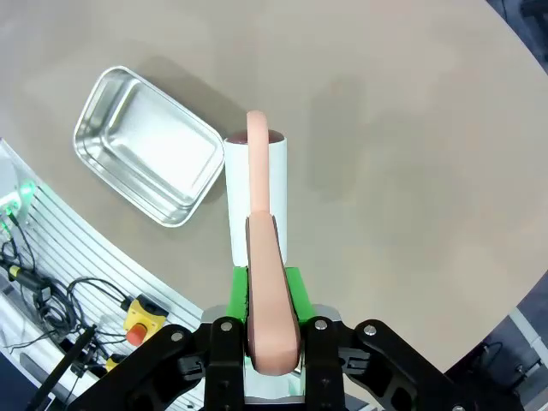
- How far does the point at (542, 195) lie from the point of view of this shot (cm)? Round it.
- approximately 34 centimeters
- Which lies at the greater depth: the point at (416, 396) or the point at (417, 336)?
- the point at (417, 336)
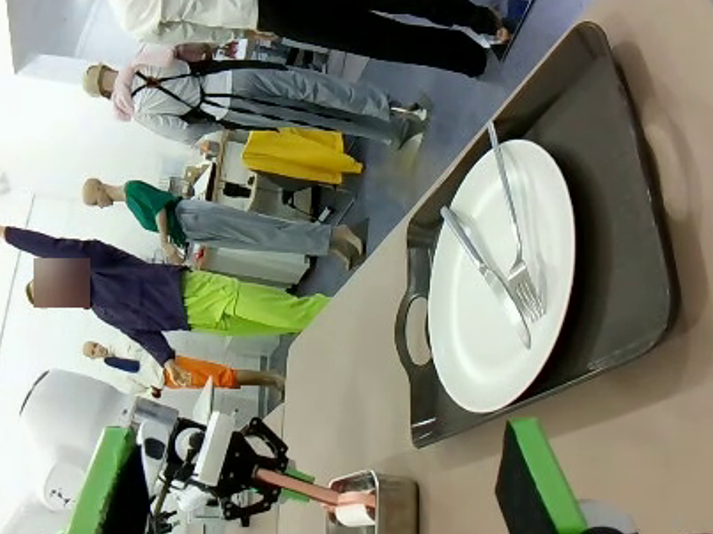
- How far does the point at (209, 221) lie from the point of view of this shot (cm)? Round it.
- approximately 333 centimeters
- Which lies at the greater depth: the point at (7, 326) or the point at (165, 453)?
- the point at (7, 326)
